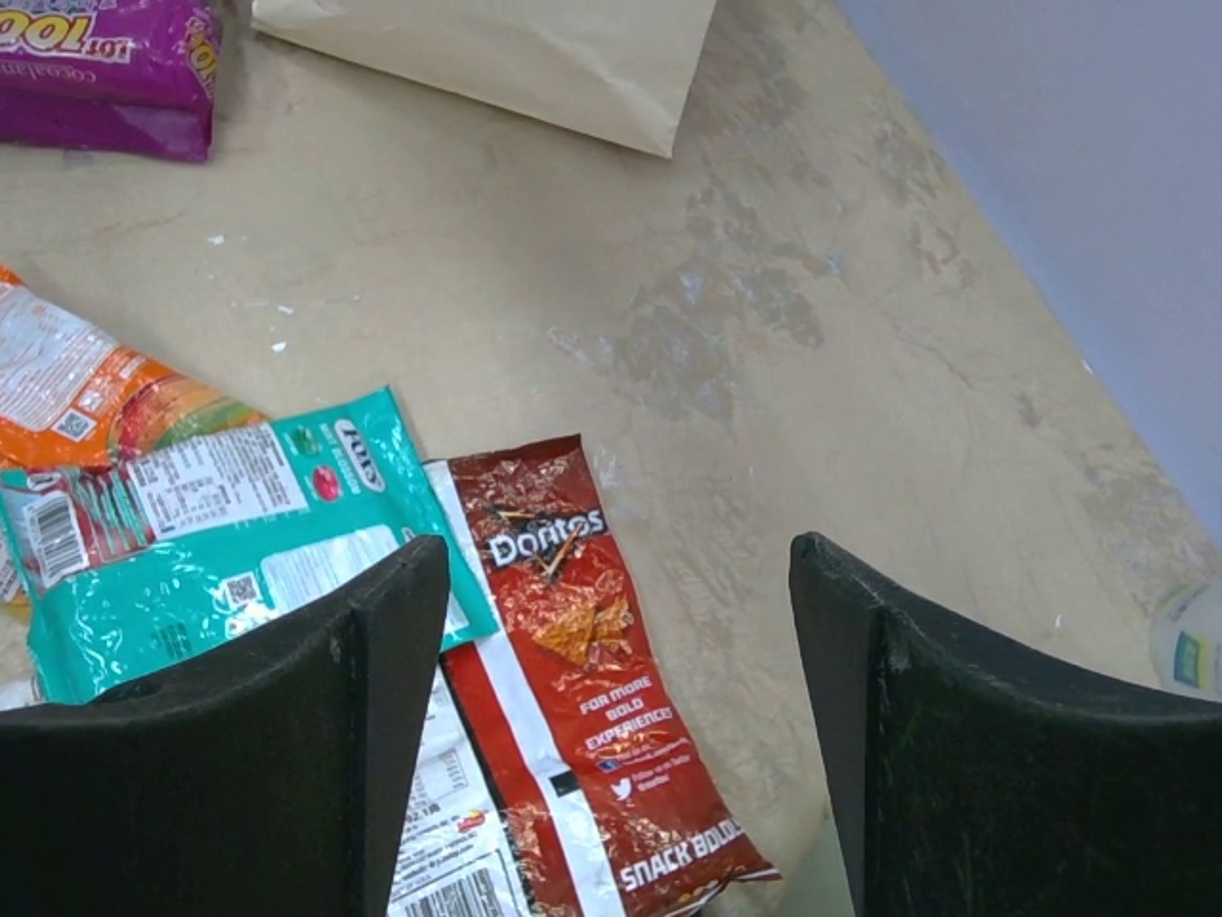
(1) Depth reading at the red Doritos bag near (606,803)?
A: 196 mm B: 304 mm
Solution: B: 304 mm
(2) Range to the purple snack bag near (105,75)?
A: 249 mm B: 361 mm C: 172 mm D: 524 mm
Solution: B: 361 mm
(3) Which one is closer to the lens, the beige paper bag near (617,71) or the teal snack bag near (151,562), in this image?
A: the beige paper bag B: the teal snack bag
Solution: B: the teal snack bag
